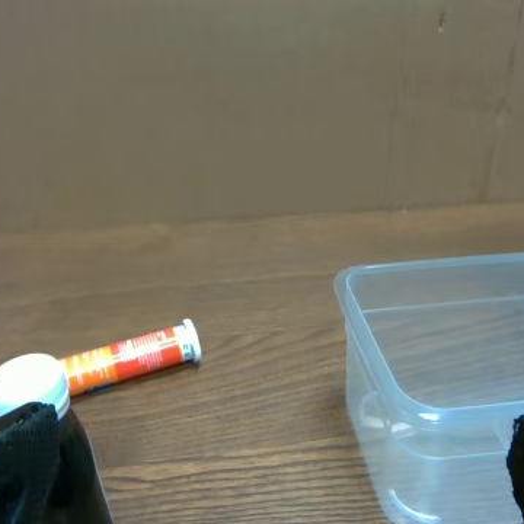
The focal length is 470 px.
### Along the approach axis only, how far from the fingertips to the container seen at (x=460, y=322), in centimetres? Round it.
21

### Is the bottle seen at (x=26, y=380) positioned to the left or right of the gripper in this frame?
left

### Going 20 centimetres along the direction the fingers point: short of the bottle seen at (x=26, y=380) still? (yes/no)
no

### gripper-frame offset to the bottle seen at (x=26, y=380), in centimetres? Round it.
11 left; 6 down; 8 forward

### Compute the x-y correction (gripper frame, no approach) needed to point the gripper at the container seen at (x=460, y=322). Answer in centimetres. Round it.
13 right; 11 down

